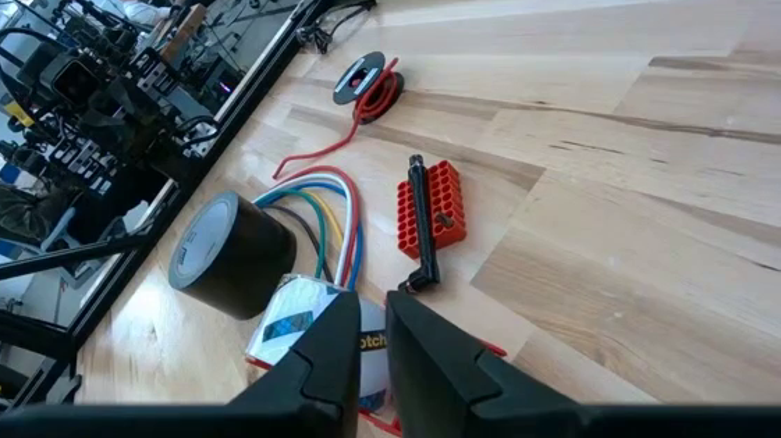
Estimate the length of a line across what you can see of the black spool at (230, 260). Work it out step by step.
True size ≈ 9.6 cm
Endpoints: (204, 302), (262, 212)
Size in the image = √((262 - 204)² + (302 - 212)²) = 107 px
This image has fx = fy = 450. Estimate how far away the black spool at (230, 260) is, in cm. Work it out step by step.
Depth = focal length × true size / size in the image = 450 × 9.6 / 107 = 40.4 cm
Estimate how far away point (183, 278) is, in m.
0.400
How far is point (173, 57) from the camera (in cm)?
199.7
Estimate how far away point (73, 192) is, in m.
2.172
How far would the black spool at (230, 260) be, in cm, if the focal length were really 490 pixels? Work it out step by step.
Depth = focal length × true size / size in the image = 490 × 9.6 / 107 = 44.0 cm
